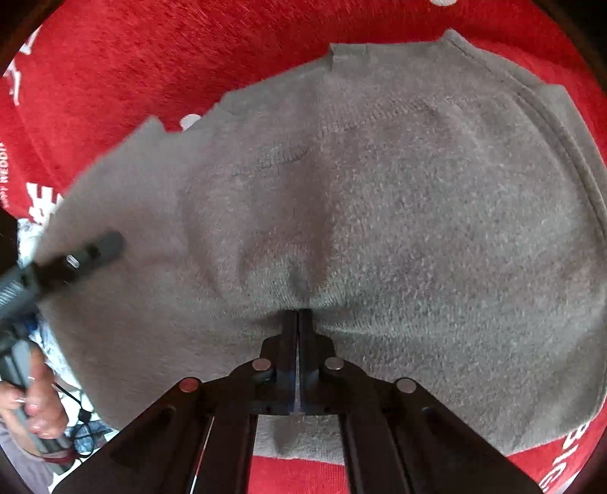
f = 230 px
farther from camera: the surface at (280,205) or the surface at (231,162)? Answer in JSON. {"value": "surface at (231,162)"}
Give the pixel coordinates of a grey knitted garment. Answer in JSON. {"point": [398, 212]}
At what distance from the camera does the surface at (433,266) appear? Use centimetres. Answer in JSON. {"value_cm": 9.8}
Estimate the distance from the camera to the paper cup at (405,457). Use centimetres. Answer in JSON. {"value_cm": null}
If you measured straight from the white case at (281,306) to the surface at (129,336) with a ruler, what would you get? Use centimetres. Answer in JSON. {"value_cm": null}
